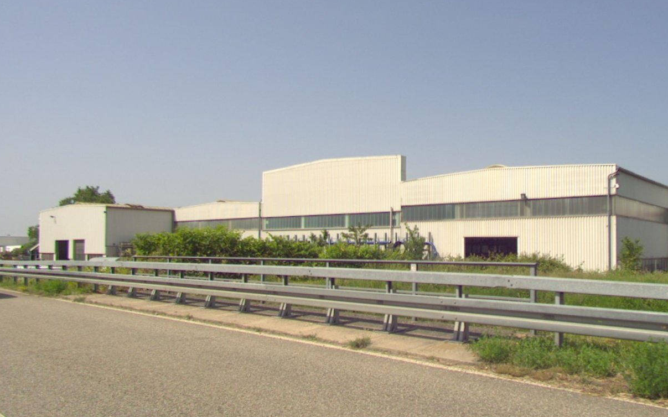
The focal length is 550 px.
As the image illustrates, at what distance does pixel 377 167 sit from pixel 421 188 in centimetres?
578

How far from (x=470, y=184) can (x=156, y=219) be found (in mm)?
47032

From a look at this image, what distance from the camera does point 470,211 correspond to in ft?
152

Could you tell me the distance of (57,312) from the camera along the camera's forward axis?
14.7 metres

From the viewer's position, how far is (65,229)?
3166 inches

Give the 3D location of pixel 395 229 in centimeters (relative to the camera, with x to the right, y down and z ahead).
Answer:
(594, 191, 5173)

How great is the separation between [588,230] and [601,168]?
451cm

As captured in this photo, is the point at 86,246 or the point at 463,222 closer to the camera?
the point at 463,222

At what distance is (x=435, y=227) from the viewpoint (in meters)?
48.5

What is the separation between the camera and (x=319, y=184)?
5916 centimetres

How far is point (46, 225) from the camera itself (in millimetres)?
84749

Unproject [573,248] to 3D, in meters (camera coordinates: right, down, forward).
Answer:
(17.96, 2.90, 39.64)

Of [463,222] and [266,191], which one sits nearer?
[463,222]

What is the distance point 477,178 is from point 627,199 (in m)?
12.0

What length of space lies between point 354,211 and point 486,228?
590 inches

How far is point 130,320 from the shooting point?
12.4 metres

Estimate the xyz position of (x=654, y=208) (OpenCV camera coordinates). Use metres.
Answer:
(28.46, -0.06, 46.16)

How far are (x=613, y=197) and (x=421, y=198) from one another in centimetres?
1695

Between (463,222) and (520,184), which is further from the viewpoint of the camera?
(463,222)

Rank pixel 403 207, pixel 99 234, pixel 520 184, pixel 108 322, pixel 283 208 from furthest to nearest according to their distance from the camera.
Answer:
pixel 99 234, pixel 283 208, pixel 403 207, pixel 520 184, pixel 108 322

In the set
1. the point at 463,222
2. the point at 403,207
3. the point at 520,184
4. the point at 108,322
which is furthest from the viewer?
the point at 403,207

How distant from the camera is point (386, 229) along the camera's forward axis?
2070 inches

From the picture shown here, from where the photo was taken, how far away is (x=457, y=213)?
47.1 meters
